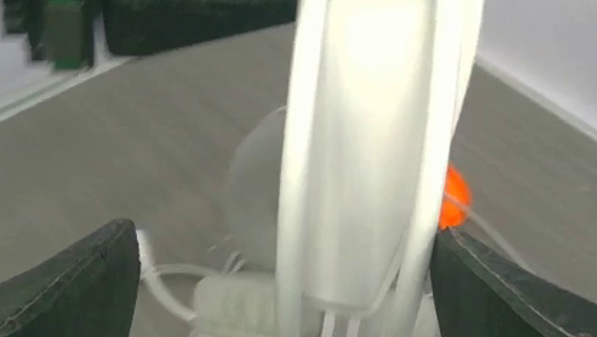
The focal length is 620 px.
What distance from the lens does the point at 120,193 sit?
54.5cm

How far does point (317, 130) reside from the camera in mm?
145

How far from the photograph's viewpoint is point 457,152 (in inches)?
24.19

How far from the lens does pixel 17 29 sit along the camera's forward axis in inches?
5.70

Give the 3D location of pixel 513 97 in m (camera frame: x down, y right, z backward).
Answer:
(-0.077, 0.235, -0.677)

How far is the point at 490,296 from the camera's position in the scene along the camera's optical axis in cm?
10.4

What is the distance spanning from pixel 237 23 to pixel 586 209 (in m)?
0.523

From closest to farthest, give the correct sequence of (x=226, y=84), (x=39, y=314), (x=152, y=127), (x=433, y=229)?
(x=39, y=314)
(x=433, y=229)
(x=152, y=127)
(x=226, y=84)

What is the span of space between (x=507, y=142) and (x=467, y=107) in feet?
0.187

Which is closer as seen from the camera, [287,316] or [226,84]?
[287,316]

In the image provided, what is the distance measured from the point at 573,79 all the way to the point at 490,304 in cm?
62.8

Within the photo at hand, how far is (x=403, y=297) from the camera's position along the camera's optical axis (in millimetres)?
143

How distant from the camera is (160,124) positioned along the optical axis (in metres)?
0.602

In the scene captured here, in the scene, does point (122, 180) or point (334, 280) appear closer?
point (334, 280)

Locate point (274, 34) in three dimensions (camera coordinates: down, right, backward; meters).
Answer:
(-0.153, -0.027, -0.710)

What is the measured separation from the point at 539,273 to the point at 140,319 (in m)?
0.333

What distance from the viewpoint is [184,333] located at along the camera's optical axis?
467 mm

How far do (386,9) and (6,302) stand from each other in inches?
3.96

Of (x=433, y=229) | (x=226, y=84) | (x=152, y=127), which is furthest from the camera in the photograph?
(x=226, y=84)

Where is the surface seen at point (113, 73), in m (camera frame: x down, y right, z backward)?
(-0.100, -0.194, -0.646)

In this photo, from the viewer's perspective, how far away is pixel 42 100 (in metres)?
0.613

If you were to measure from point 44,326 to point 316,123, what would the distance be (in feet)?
0.245

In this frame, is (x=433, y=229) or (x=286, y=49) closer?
(x=433, y=229)
